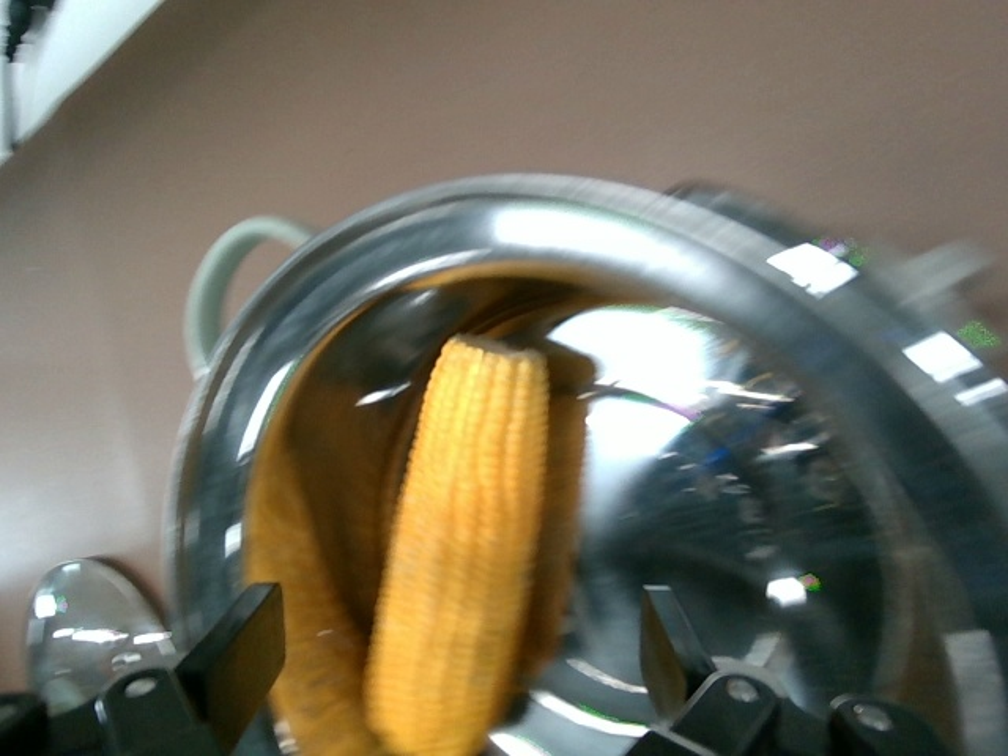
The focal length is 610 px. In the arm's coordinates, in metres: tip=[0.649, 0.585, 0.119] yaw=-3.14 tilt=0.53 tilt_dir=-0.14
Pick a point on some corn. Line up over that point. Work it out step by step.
Corn: pixel (465, 537)
Going straight down, the gripper lands at: (586, 525)
Offset right in the picture: about -0.019 m
Offset up in the picture: about 0.007 m
Picture right, in the arm's axes = (cos(yaw), sin(yaw)) = (cos(-3.14), sin(-3.14)) = (-1.000, -0.002)
Picture up, in the arm's axes = (-sin(yaw), cos(yaw)) = (0.002, -1.000)
Move = offset right * picture right + offset up * picture up = -0.019 * (-1.000, -0.002) + 0.007 * (0.002, -1.000) = (0.019, -0.007) m
Goal = tip + move = (0.649, 0.585) + (0.019, -0.007) = (0.668, 0.578) m
Distance to move = sqrt(0.019^2 + (-0.007)^2) = 0.02025 m
Lined up to begin with (within 0.02 m)? 0.02025 >= 0.02, so no
